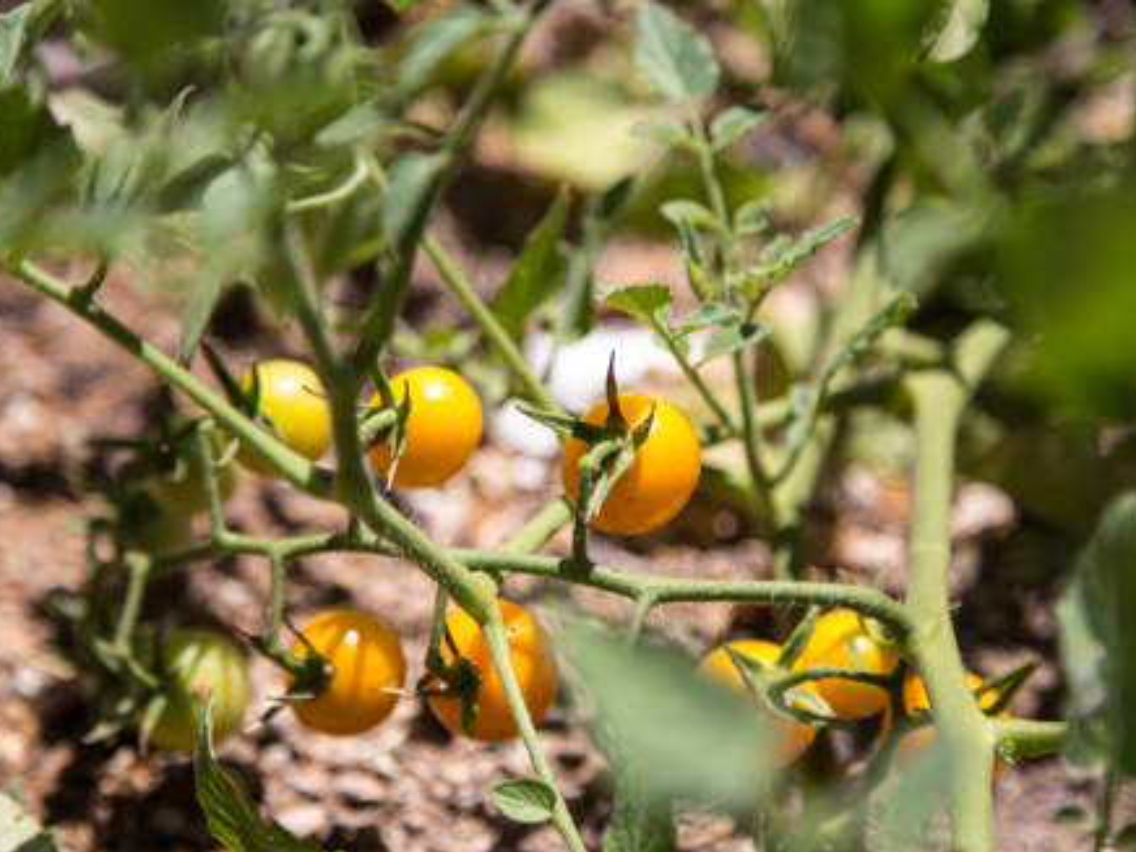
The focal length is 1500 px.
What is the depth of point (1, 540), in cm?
31.0
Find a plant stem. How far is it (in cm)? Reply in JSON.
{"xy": [934, 597], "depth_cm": 23.4}
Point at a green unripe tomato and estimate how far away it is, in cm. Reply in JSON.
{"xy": [196, 686], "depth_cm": 25.9}
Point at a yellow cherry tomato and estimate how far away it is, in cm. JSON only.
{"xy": [650, 467], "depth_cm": 21.4}
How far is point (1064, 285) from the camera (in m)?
0.10
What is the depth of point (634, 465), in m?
0.21
